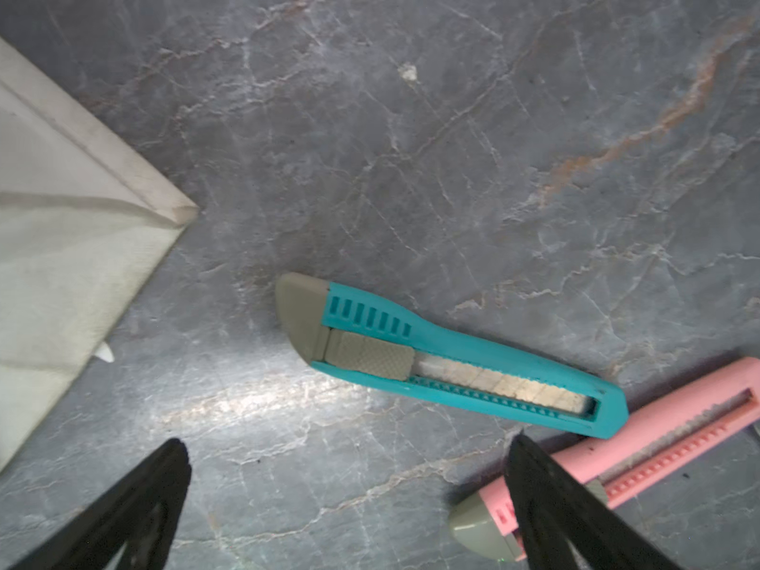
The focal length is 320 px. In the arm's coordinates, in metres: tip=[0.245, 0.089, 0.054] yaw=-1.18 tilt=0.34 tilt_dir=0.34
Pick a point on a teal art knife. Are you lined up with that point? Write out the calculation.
Teal art knife: at (452, 365)
Going straight down, the gripper lands at: (341, 384)
Error right in the picture ≈ 0.049 m
Error up in the picture ≈ 0.010 m
Picture right, in the arm's axes = (cos(yaw), sin(yaw)) = (cos(-1.18), sin(-1.18)) = (0.381, -0.925)
Picture up, in the arm's axes = (-sin(yaw), cos(yaw)) = (0.925, 0.381)
Move = error right × picture right + error up × picture up = 0.049 × (0.381, -0.925) + 0.010 × (0.925, 0.381) = (0.028, -0.042) m
Target = tip + move = (0.245, 0.089) + (0.028, -0.042) = (0.273, 0.047) m
Length of the move = √(0.028² + (-0.042)²) = 0.050 m
Lined up (within 0.02 m)? 0.050 ≥ 0.02, so no
